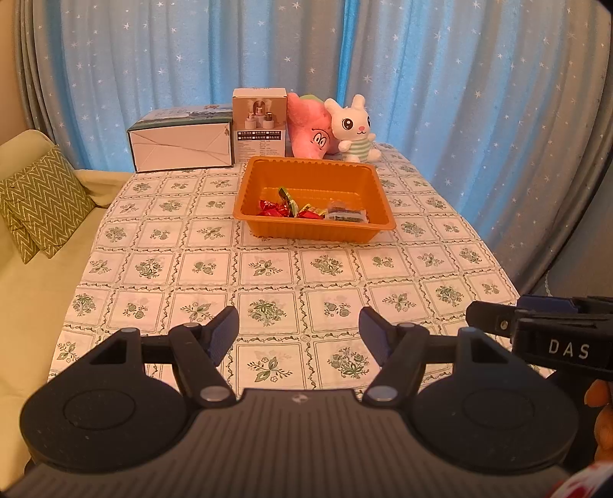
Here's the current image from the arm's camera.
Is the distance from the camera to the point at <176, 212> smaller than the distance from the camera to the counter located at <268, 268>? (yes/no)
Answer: No
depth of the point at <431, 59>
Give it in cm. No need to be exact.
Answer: Approx. 74 centimetres
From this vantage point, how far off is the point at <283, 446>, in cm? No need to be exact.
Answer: Approx. 4 centimetres
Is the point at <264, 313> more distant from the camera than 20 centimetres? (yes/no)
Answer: Yes
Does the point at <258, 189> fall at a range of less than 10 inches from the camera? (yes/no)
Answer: No
